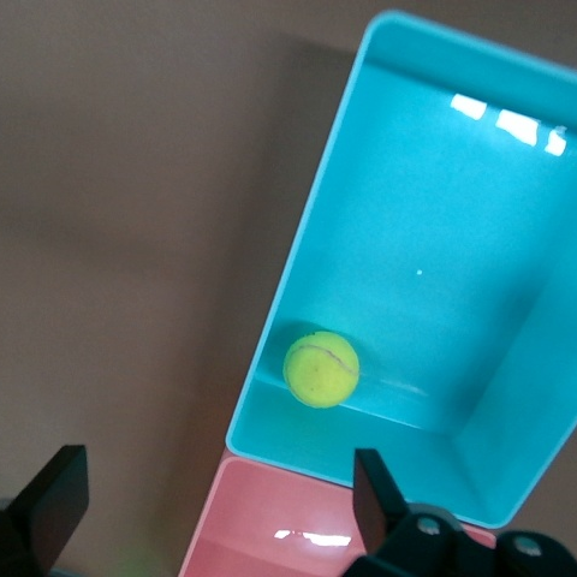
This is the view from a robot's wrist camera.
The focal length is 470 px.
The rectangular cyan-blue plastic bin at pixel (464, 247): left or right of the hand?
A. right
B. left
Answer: A.
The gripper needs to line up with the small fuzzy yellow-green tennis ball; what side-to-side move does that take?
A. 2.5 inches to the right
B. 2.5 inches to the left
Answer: A.
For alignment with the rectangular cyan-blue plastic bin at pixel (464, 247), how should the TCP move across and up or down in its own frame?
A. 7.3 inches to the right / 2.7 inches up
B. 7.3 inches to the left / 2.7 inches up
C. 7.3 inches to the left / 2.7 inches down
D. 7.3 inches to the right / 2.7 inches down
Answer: A.
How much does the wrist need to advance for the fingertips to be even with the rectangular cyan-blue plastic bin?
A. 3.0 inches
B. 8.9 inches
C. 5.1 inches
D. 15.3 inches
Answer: B.
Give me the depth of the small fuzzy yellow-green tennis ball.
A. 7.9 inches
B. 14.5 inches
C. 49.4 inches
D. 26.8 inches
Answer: B.
